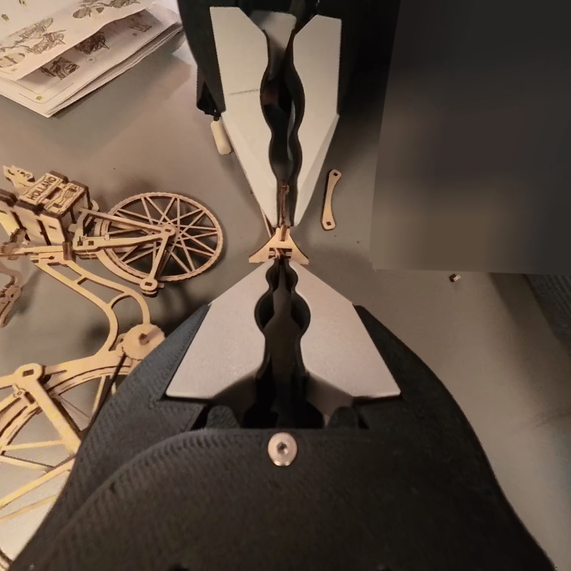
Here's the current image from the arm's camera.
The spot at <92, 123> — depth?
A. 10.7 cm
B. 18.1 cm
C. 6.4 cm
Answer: B
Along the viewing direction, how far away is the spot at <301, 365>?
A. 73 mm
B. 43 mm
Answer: A
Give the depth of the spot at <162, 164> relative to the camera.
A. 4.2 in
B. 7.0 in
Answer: B
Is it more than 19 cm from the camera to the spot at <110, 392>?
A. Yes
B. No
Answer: B
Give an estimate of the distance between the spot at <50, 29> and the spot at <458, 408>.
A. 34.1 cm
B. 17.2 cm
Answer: A
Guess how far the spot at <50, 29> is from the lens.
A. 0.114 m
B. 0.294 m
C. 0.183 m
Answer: C
